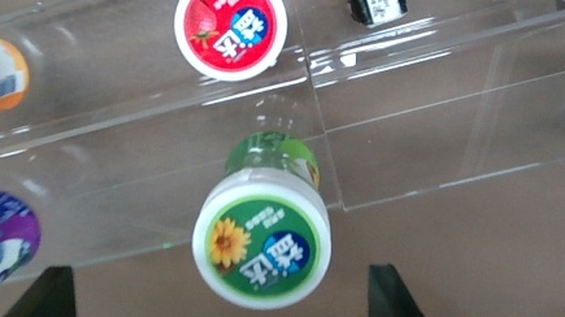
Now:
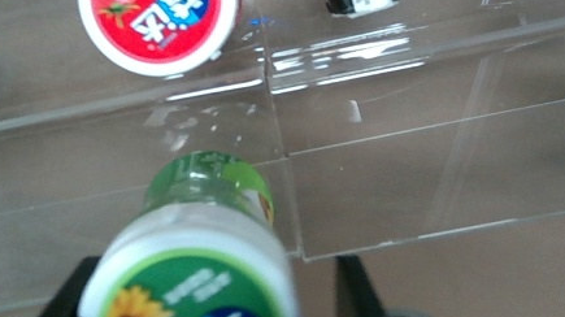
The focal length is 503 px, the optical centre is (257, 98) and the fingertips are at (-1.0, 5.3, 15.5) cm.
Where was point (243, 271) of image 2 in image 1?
[292, 208]
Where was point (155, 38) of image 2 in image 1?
[230, 54]
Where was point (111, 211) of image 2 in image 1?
[199, 179]
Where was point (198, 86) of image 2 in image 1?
[256, 84]
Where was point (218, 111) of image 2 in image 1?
[274, 102]
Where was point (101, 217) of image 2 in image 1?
[193, 184]
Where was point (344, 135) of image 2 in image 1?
[371, 114]
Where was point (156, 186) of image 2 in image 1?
[233, 158]
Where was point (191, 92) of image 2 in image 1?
[253, 90]
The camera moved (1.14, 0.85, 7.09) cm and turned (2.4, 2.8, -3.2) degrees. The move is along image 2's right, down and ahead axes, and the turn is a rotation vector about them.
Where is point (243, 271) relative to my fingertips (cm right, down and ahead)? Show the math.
Same point in image 1: (292, 208)
Lens distortion: small
Corrected for the turn = (292, 208) rotated by (-2.4, -2.8, 3.2) degrees = (261, 231)
Disparity in y = 231 - 271 = -40 px
Pixels from centre = 231 - 98 = 133 px
Depth = (focal length * move down - pixels from centre * move ahead) / disparity = (503 * 0.85 - 133 * 7.09) / (-40) = (427.55 - 942.97) / (-40) = -515.42 / (-40) = 12.9 cm
Right of the camera = (x - centre x) * depth / focal length = (243 - 257) * 12.9 / 503 = -0.4 cm
Down from the camera = (y - centre y) * depth / focal length = (271 - 98) * 12.9 / 503 = 4.4 cm
From the fingertips = (right, down, depth) - fingertips = (-0.4, 4.4, 12.9) - (-1.0, 5.3, 15.5) = (0.6, -0.9, -2.6) cm
Between the fingers? maybe
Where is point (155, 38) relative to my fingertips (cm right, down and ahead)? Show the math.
Same point in image 1: (230, 54)
Lens distortion: small
Corrected for the turn = (230, 54) rotated by (-2.4, -2.8, 3.2) degrees = (207, 73)
Disparity in x = 207 - 155 = 52 px
Pixels from centre = 207 - 257 = -50 px
Depth = (focal length * move right - pixels from centre * move ahead) / disparity = (503 * 1.14 - (-50) * 7.09) / 52 = (573.42 - (-354.5)) / 52 = 927.92 / 52 = 17.8 cm
Right of the camera = (x - centre x) * depth / focal length = (155 - 257) * 17.8 / 503 = -3.6 cm
Down from the camera = (y - centre y) * depth / focal length = (38 - 98) * 17.8 / 503 = -2.1 cm
From the fingertips = (right, down, depth) - fingertips = (-3.6, -2.1, 17.8) - (-1.0, 5.3, 15.5) = (-2.6, -7.4, 2.3) cm
Between the fingers? no
